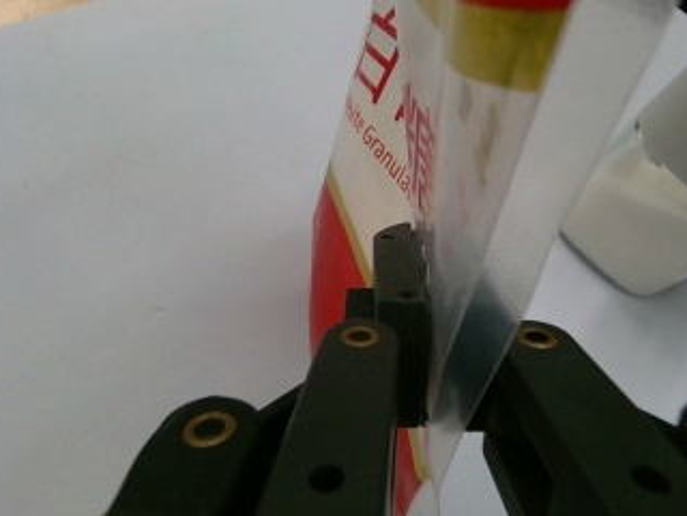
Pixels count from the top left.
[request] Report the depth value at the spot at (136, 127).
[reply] about 21.6cm
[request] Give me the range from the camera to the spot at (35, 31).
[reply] about 23.1cm
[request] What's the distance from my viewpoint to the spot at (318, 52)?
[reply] about 27.0cm
